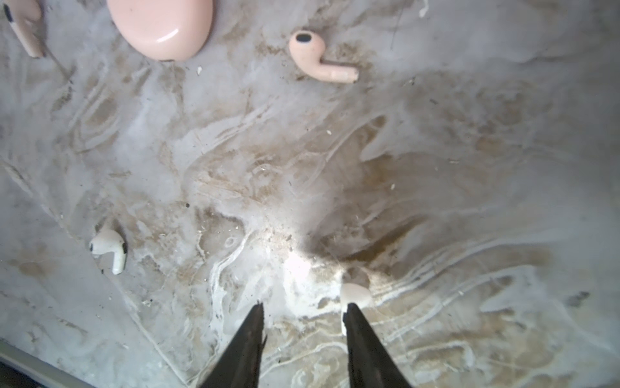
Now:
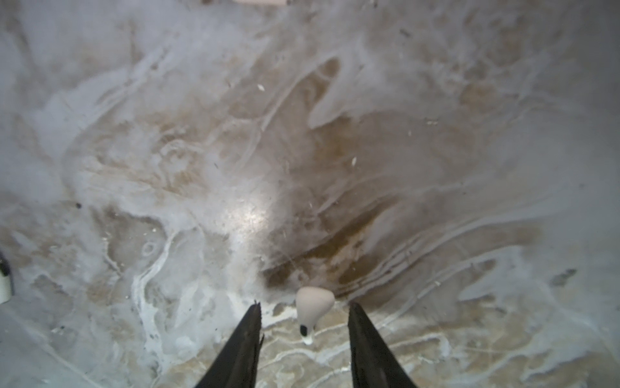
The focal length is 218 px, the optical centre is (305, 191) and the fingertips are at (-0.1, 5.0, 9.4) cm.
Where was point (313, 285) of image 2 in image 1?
[354, 284]
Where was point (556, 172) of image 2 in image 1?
[559, 206]
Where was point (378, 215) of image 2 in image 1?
[410, 230]
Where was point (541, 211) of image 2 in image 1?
[550, 237]
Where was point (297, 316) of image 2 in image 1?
[338, 311]
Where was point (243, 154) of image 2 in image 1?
[311, 176]
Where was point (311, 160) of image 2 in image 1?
[360, 184]
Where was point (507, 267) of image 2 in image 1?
[523, 284]
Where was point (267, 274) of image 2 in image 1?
[317, 270]
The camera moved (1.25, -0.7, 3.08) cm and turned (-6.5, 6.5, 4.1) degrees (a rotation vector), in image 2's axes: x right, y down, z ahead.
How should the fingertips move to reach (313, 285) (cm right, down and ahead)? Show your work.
Match in image 1: (354, 284)
Lens distortion: small
With the camera's turn undone = (354, 284) rotated by (6.5, -6.5, -4.1) degrees = (332, 252)
Shift in y = 252 - 285 = -33 px
Pixels from centre = 252 - 191 = 61 px
Depth = (focal length * move down - pixels from centre * move ahead) / shift = (218 * (-0.7) - 61 * 3.08) / (-33) = (-152.6 - 187.88) / (-33) = -340.48 / (-33) = 10.3 cm
Right of the camera: about 0.4 cm
Down from the camera: about 4.1 cm
From the fingertips = (right, down, depth) - fingertips = (0.4, 4.1, 10.3) - (-0.1, 5.0, 9.4) = (0.5, -0.9, 0.9) cm
Is that point where the fingertips would close? maybe
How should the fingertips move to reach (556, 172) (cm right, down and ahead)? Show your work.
Match in image 1: (559, 206)
Lens distortion: small
With the camera's turn undone = (559, 206) rotated by (6.5, -6.5, -4.1) degrees = (508, 166)
Shift in x = 508 - 556 = -48 px
Pixels from centre = 508 - 305 = 203 px
Depth = (focal length * move right - pixels from centre * move ahead) / shift = (218 * 1.25 - 203 * 3.08) / (-48) = (272.5 - 625.24) / (-48) = -352.74 / (-48) = 7.3 cm
Right of the camera = (x - centre x) * depth / focal length = (556 - 305) * 7.3 / 218 = 8.4 cm
Down from the camera = (y - centre y) * depth / focal length = (172 - 191) * 7.3 / 218 = -0.6 cm
From the fingertips = (right, down, depth) - fingertips = (8.4, -0.6, 7.3) - (-0.1, 5.0, 9.4) = (8.5, -5.6, -2.1) cm
Is that point where the fingertips would close? no
